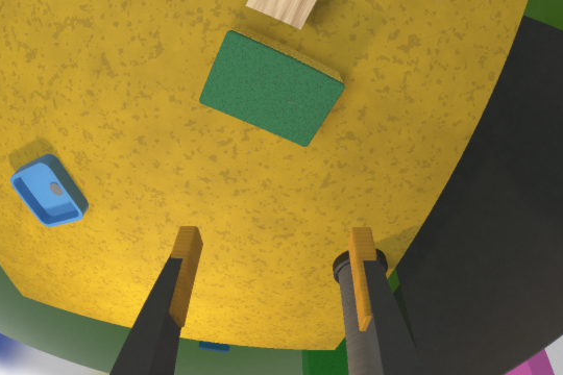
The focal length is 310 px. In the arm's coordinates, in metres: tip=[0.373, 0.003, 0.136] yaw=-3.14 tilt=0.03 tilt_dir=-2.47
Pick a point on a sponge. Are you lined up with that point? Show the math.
Sponge: pixel (271, 85)
Where the gripper would land: (280, 94)
Offset right in the picture ~ -0.007 m
Offset up in the picture ~ 0.008 m
Picture right, in the arm's axes = (cos(yaw), sin(yaw)) = (cos(-3.14), sin(-3.14)) = (-1.000, -0.002)
Picture up, in the arm's axes = (-sin(yaw), cos(yaw)) = (0.002, -1.000)
Move = offset right * picture right + offset up * picture up = -0.007 * (-1.000, -0.002) + 0.008 * (0.002, -1.000) = (0.007, -0.008) m
Target = tip + move = (0.373, 0.003) + (0.007, -0.008) = (0.380, -0.005) m
Distance to move = sqrt(0.007**2 + (-0.008)**2) = 0.011 m
Lined up (within 0.02 m)? 0.011 < 0.02, so yes
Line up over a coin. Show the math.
Coin: pixel (55, 189)
Where the gripper would land: (280, 94)
Offset right in the picture ~ -0.347 m
Offset up in the picture ~ -0.132 m
Picture right, in the arm's axes = (cos(yaw), sin(yaw)) = (cos(-3.14), sin(-3.14)) = (-1.000, -0.002)
Picture up, in the arm's axes = (-sin(yaw), cos(yaw)) = (0.002, -1.000)
Move = offset right * picture right + offset up * picture up = -0.347 * (-1.000, -0.002) + (-0.132) * (0.002, -1.000) = (0.347, 0.133) m
Target = tip + move = (0.373, 0.003) + (0.347, 0.133) = (0.720, 0.136) m
Distance to move = sqrt(0.347**2 + 0.133**2) = 0.372 m
Lined up before moving (within 0.02 m)? 0.372 >= 0.02, so no
